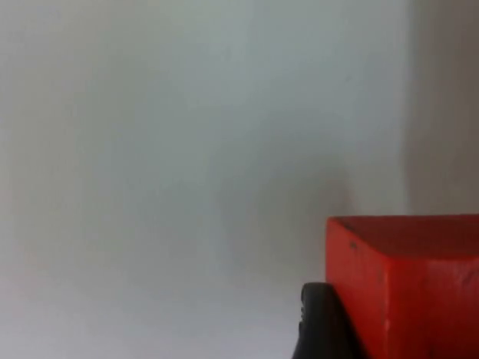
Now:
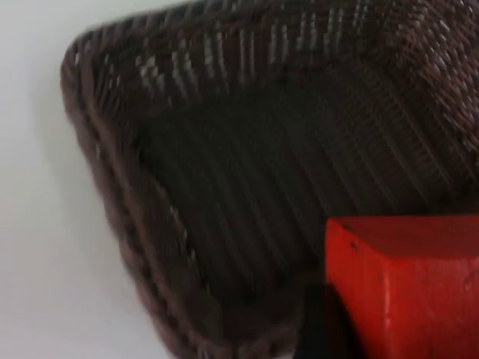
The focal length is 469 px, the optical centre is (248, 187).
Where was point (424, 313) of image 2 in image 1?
moved
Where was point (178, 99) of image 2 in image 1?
out of view
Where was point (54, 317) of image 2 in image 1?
out of view
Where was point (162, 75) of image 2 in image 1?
out of view
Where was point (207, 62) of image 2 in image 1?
out of view
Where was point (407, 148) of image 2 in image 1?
out of view
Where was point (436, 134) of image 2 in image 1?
out of view
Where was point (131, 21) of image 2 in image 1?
out of view
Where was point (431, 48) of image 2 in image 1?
out of view
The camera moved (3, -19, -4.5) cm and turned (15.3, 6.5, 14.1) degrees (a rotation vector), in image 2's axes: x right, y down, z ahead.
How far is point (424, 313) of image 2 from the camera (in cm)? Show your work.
Match in image 1: it moved, so can't triangulate
Depth by eye ≈ 7.8 cm
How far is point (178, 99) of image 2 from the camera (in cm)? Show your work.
Match in image 1: out of view, so can't triangulate
Depth by eye ≈ 30.7 cm
